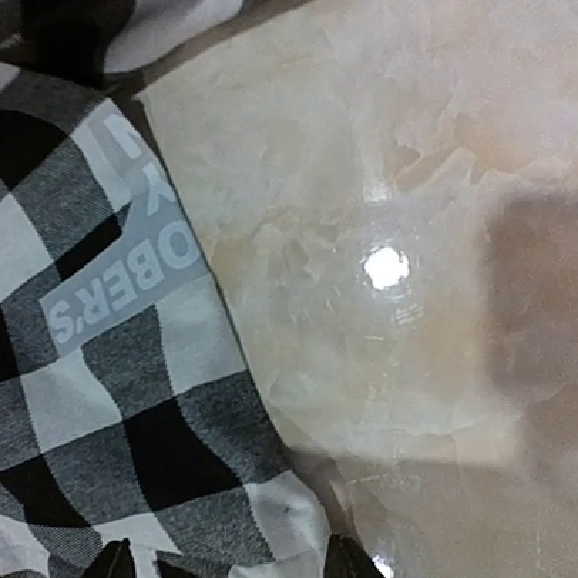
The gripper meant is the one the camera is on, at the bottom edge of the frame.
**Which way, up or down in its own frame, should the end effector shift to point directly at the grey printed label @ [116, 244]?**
up

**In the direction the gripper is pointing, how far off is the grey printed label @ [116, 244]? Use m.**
0.102m

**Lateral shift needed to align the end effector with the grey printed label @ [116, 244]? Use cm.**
left by 4.0cm

